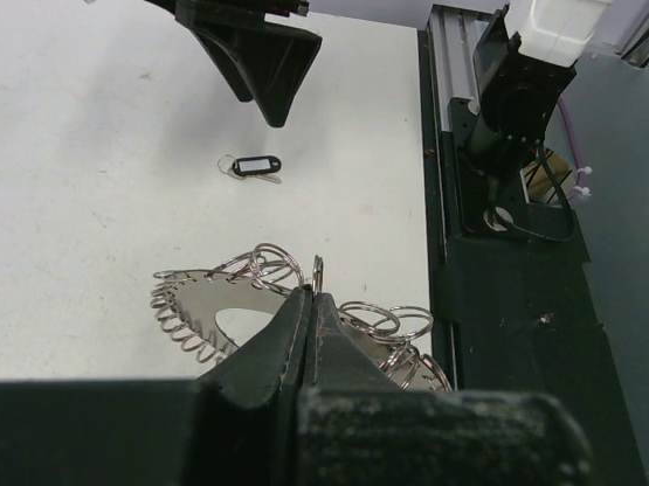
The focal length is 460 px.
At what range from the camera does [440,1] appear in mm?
655

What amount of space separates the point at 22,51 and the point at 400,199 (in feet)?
1.492

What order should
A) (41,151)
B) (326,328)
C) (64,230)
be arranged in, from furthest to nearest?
1. (41,151)
2. (64,230)
3. (326,328)

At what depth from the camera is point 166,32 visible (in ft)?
1.857

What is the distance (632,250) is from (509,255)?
0.135m

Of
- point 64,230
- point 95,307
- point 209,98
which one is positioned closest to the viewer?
point 95,307

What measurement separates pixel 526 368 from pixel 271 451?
365mm

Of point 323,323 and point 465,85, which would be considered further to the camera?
point 465,85

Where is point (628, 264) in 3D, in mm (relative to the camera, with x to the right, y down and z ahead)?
(296, 21, 440)

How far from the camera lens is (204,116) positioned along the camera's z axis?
491 millimetres

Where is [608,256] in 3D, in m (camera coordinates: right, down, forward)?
(0.278, 0.013, 0.443)

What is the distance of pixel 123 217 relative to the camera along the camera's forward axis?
0.409 metres

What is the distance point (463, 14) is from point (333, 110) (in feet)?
0.988

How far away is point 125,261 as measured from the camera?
385 millimetres

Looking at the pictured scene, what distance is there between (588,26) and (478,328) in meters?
0.245

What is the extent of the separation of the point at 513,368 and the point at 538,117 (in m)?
0.213

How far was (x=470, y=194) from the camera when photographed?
0.458 metres

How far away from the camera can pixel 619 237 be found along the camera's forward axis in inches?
18.04

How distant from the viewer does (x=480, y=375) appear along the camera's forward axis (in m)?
0.361

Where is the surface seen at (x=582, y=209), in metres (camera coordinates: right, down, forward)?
(0.270, -0.035, 0.475)

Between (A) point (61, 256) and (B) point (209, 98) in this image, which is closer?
(A) point (61, 256)

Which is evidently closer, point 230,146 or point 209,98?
point 230,146

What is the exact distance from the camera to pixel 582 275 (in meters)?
0.426
